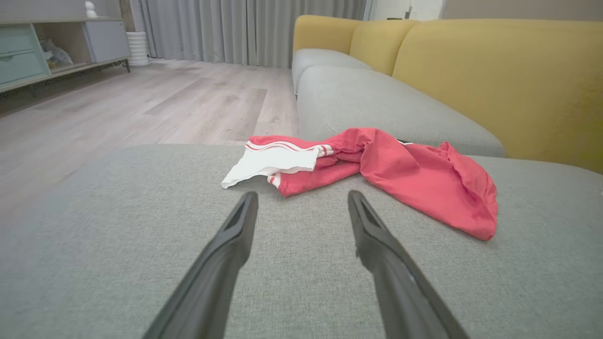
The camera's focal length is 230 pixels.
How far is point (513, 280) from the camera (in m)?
0.205
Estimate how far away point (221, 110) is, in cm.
160.2
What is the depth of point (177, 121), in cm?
138.1
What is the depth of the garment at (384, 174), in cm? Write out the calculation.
Real size ≈ 37.3 cm
Edge pixels: (245, 147), (495, 197)
Size in pixels = √((495 − 245)² + (197 − 147)²) = 255 px
Distance = focal length × real size / size in pixels = 230 × 37.3 / 255 = 33.6 cm
